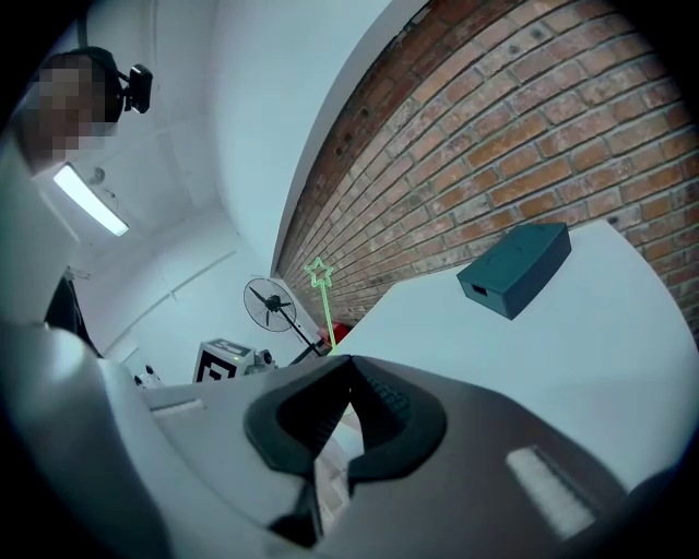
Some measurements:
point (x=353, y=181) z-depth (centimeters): 63
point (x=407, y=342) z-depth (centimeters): 38
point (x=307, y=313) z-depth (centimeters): 253
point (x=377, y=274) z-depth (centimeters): 86
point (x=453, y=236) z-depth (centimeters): 48
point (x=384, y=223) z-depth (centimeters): 65
